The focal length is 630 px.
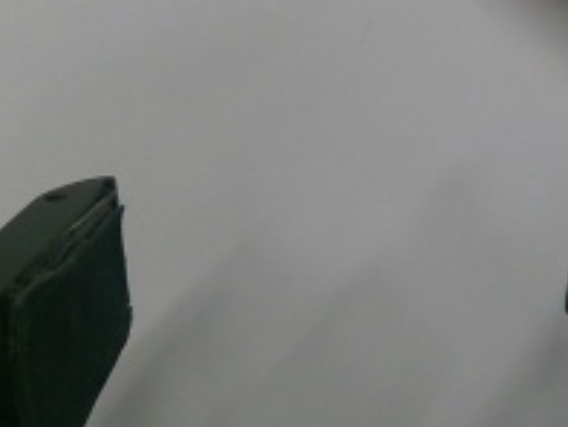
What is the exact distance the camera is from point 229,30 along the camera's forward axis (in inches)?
6.35

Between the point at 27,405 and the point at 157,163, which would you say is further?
the point at 157,163

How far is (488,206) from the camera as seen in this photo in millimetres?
138

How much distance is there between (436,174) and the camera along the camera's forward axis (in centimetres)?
14.2

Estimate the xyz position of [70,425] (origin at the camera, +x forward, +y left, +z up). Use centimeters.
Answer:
(7.9, 2.7, -2.7)

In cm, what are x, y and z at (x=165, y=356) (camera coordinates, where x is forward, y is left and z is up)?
(12.2, 2.3, -2.8)

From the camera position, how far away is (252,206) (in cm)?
13.8

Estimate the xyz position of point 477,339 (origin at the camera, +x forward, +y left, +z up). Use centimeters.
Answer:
(12.4, -3.9, -2.5)

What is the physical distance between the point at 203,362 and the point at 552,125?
3.85 inches

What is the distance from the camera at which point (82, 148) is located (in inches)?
5.71

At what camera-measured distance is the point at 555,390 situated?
0.119 m

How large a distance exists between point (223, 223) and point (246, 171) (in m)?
0.014

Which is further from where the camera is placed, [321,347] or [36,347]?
[321,347]

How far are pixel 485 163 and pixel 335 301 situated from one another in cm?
4.9

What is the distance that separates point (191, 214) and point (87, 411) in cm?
6.0

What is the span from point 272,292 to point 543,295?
56mm

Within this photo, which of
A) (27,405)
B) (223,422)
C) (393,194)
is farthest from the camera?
(393,194)

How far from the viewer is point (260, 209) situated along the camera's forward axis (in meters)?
0.138

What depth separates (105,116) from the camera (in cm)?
14.9

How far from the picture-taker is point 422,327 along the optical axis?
0.125m

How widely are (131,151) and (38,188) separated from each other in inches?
0.85

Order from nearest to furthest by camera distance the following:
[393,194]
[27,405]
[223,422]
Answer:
[27,405], [223,422], [393,194]

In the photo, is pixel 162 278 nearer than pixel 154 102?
Yes
